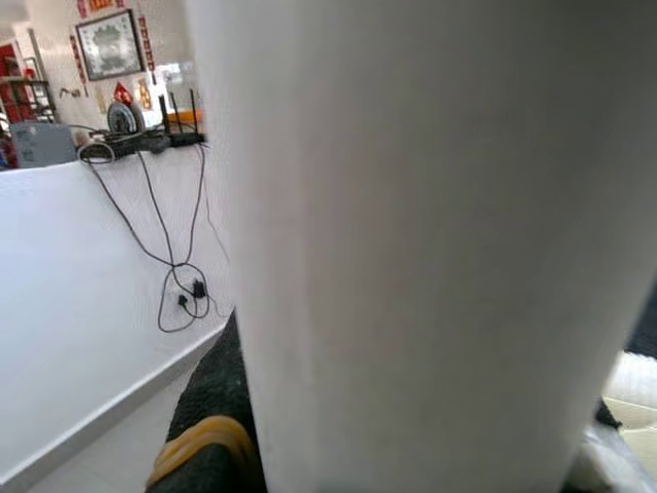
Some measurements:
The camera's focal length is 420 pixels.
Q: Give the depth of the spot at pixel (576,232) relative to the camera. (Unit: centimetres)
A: Roughly 4.3 centimetres.
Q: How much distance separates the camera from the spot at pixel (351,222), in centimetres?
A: That's 4.4 centimetres.
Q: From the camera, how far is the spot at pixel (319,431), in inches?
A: Its depth is about 2.2 inches.
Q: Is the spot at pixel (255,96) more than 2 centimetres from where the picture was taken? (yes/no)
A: yes
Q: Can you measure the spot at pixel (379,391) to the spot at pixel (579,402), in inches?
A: Somewhere around 1.1 inches.
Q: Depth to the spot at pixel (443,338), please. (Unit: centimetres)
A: Close to 4.8 centimetres.
